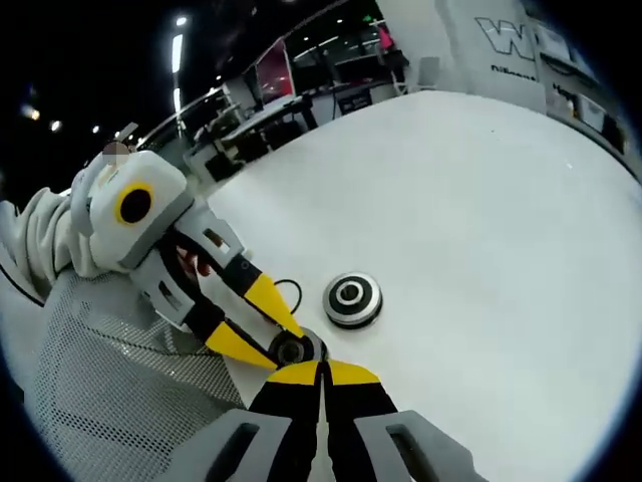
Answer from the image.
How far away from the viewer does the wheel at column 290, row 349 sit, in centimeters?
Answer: 13.2
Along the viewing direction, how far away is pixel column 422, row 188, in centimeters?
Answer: 22.7
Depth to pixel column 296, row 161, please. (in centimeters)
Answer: 42.0
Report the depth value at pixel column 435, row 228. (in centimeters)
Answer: 18.1
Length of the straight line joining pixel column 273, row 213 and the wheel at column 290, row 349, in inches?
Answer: 8.4
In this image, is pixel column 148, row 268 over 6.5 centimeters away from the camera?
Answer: Yes.
